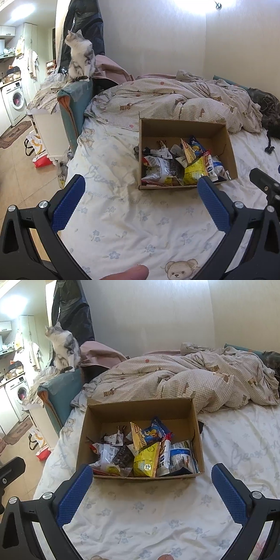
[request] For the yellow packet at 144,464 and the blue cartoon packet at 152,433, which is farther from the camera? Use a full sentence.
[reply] Between the blue cartoon packet at 152,433 and the yellow packet at 144,464, the one that lies farther from the camera is the blue cartoon packet.
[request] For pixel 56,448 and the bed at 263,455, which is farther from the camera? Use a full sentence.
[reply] Between the bed at 263,455 and pixel 56,448, the one that lies farther from the camera is pixel 56,448.
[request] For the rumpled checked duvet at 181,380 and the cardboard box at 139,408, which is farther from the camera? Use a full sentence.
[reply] Between the cardboard box at 139,408 and the rumpled checked duvet at 181,380, the one that lies farther from the camera is the rumpled checked duvet.
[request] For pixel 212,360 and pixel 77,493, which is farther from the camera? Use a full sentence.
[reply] Between pixel 77,493 and pixel 212,360, the one that lies farther from the camera is pixel 212,360.
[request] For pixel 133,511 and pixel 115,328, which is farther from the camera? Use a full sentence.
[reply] Between pixel 115,328 and pixel 133,511, the one that lies farther from the camera is pixel 115,328.
